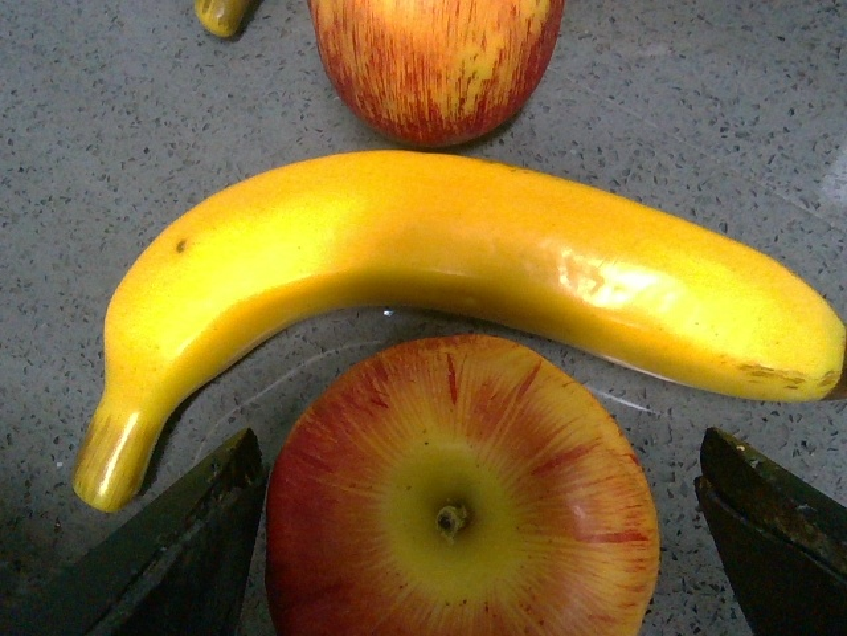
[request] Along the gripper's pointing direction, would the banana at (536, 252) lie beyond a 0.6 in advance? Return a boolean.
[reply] True
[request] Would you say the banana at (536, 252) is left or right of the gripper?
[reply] right
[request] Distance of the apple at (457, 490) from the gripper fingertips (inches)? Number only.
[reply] 0.8
